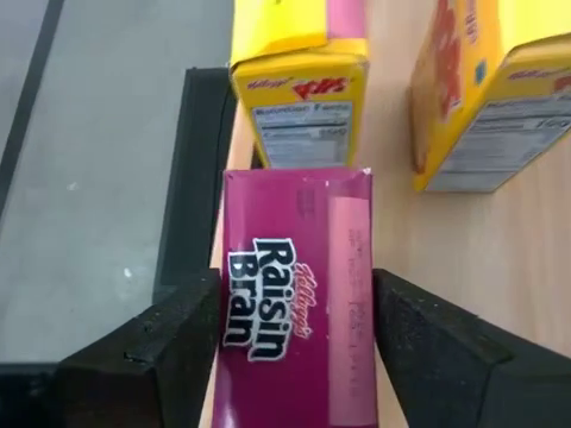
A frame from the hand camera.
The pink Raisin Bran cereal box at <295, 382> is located 27 mm from the end effector's fingertips.
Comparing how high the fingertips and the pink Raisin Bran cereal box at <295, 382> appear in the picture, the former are higher.
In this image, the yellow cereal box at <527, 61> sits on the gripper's right.
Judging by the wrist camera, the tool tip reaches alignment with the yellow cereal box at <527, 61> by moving up.
